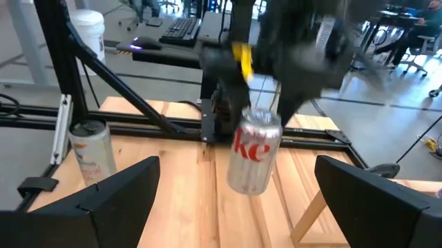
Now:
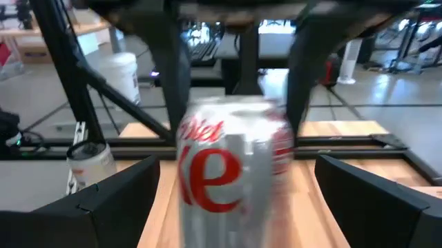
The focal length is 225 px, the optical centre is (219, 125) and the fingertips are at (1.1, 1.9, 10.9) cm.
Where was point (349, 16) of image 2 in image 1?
[325, 73]
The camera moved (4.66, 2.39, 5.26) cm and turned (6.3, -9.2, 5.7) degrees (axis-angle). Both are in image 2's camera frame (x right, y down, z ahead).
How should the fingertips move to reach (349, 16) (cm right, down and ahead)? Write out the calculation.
Match in image 1: (325, 73)
Lens distortion: small
With the camera's turn undone = (325, 73) rotated by (-6.3, 9.2, -5.7) degrees = (365, 82)
Disparity in y = 82 - 16 = 66 px
Pixels from centre = 82 - 125 = -43 px
Depth = (focal length * move down - pixels from centre * move ahead) / disparity = (225 * 2.39 - (-43) * 5.26) / 66 = (537.75 - (-226.18)) / 66 = 763.93 / 66 = 11.6 cm
Right of the camera = (x - centre x) * depth / focal length = (349 - 219) * 11.6 / 225 = 6.7 cm
Down from the camera = (y - centre y) * depth / focal length = (16 - 125) * 11.6 / 225 = -5.6 cm
Offset = (right, down, depth) - fingertips = (6.7, -5.6, 11.6) - (1.1, 1.9, 10.9) = (5.6, -7.5, 0.7) cm
Would closing now pinch that exact spot? no
